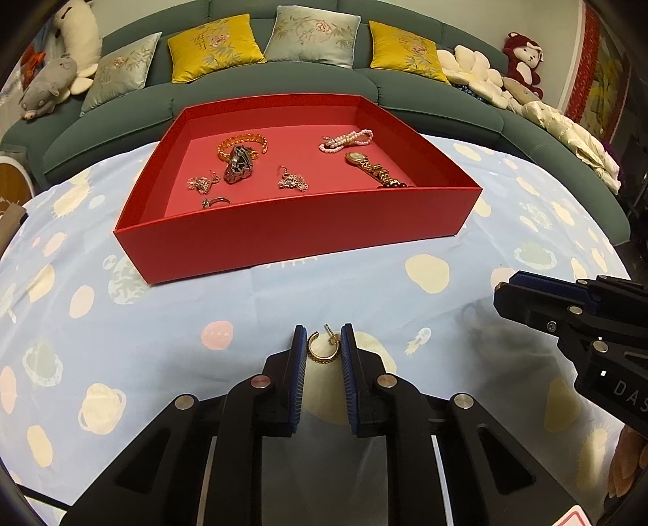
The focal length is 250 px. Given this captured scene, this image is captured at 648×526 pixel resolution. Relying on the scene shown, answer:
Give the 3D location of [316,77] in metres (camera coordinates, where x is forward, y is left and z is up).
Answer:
(0.667, 0.030, 0.663)

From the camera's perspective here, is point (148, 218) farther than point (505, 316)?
Yes

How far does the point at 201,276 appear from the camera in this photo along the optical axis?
145mm

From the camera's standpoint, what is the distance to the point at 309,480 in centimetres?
8.3

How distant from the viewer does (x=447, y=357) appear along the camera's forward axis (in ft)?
0.412

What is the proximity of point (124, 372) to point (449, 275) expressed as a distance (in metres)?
0.218

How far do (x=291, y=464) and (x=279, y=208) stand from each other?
0.404 feet

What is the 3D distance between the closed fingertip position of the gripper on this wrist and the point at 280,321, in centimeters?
2.5

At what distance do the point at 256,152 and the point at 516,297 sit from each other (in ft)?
0.827

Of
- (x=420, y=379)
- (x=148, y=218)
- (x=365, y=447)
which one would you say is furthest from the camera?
(x=148, y=218)

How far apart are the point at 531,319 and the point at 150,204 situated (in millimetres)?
239

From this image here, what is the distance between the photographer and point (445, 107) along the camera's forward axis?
0.748m

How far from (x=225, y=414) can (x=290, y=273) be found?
0.100 m

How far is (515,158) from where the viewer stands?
1.244ft

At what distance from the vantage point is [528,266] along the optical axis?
17.9 cm

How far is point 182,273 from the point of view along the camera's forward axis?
13.6cm

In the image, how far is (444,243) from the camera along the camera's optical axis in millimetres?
182

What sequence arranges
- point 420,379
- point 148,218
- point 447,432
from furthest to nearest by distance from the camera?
point 148,218, point 420,379, point 447,432

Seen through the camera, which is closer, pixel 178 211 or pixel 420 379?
pixel 420 379

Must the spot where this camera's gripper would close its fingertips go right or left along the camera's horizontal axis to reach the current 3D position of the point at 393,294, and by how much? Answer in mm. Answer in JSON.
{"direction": "right", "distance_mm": 42}

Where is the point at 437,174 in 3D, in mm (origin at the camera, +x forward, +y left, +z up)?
(195, -99, 86)

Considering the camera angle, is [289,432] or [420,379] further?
[420,379]

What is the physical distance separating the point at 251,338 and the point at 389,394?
0.264ft

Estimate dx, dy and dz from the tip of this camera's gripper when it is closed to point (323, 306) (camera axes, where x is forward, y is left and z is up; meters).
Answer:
(0.010, 0.001, 0.015)

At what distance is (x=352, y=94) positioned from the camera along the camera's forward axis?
27.08 inches

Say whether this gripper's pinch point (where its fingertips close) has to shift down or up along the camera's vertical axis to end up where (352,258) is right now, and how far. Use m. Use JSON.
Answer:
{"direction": "up", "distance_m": 0.044}

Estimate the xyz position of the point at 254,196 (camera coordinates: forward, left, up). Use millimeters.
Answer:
(196, 59, 62)
